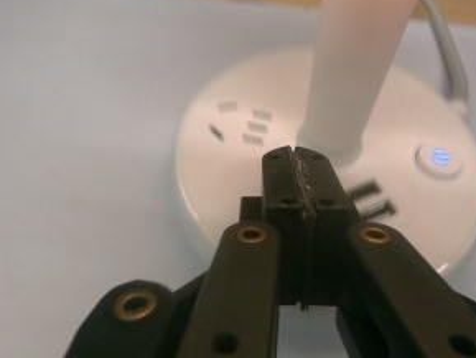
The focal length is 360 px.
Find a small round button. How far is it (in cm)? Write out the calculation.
Position in the image: (440, 164)
Opposite edges: (415, 159), (461, 163)
Apparent span = √((461 − 415)² + (163 − 159)²) = 46 px
Physical span ≈ 1.7 cm
Depth = focal length × physical span ÷ apparent span = 360 × 1.7 ÷ 46 = 13.3 cm
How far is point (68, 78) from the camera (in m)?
0.20
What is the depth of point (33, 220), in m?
0.15
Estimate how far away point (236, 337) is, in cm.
4.8
